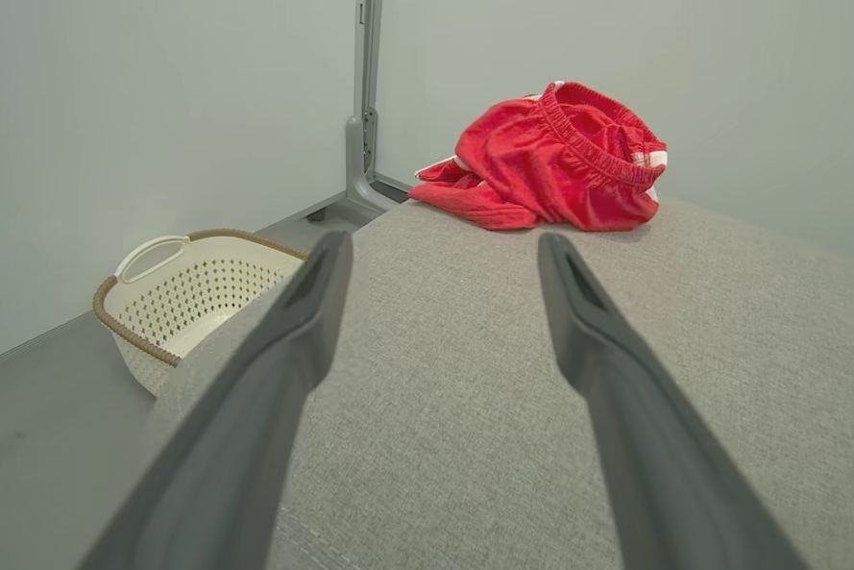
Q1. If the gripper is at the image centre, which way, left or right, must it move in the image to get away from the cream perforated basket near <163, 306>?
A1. right

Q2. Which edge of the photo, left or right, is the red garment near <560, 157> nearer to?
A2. right

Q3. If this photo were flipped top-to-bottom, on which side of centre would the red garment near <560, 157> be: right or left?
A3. right

